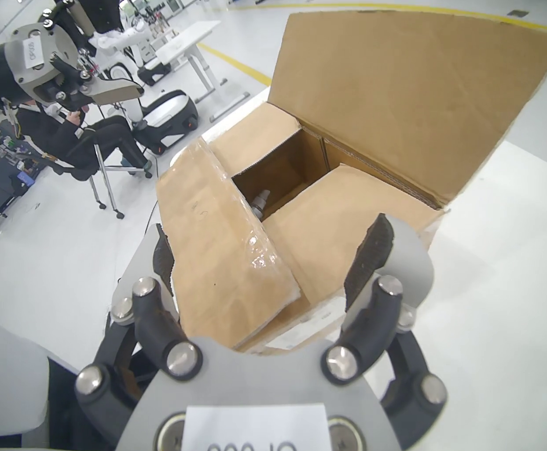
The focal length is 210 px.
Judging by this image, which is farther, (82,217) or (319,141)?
(82,217)

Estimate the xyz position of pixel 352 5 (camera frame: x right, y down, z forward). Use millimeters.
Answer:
(902, -2493, 2144)

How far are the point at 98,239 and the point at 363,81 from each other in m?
2.37

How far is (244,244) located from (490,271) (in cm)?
30.2

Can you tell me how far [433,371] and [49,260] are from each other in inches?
123.98

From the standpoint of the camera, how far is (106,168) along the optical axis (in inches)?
73.87

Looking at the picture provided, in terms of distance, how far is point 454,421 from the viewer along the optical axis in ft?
0.67

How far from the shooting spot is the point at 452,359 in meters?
0.23

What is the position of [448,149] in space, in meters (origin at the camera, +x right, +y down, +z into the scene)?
(0.129, -0.056, 0.149)

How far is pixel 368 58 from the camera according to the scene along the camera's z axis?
7.28 inches

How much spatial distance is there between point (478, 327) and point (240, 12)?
6176mm

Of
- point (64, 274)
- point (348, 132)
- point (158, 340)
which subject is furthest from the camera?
point (64, 274)

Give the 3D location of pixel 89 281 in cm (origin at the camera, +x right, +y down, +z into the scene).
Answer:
(-148.8, 45.4, 162.0)

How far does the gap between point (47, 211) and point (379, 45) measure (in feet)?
13.68

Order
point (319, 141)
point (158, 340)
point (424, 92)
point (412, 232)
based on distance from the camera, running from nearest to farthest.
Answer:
point (158, 340) → point (412, 232) → point (424, 92) → point (319, 141)

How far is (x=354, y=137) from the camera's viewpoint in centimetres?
21.3

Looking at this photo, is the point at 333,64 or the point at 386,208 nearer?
the point at 386,208

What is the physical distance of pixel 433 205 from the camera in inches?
6.39

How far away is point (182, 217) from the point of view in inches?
10.47

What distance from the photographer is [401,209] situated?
172 millimetres

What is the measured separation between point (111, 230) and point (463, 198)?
2.30 metres

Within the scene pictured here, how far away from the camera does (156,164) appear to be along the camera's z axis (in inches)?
81.58

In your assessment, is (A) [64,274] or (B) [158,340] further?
(A) [64,274]
